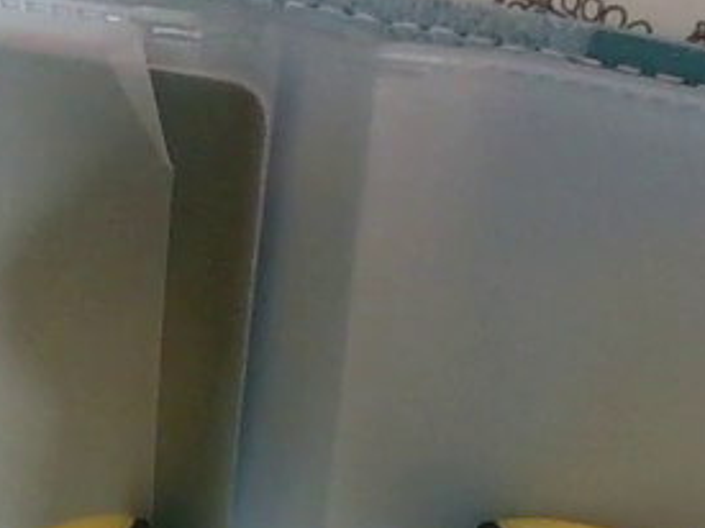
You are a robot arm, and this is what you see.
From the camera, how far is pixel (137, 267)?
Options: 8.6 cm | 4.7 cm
8.6 cm
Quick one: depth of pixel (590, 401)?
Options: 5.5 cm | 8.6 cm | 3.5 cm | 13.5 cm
8.6 cm
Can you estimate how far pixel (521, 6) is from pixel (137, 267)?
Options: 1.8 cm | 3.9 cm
3.9 cm
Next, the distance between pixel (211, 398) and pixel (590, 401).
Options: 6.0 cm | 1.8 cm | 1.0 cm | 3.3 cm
3.3 cm
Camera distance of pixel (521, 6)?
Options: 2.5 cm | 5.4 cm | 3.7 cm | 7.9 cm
7.9 cm
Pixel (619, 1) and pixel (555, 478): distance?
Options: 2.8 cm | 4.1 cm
4.1 cm
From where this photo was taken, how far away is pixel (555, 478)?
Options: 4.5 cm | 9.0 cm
9.0 cm
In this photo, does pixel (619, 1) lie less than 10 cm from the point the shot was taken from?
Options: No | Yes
Yes
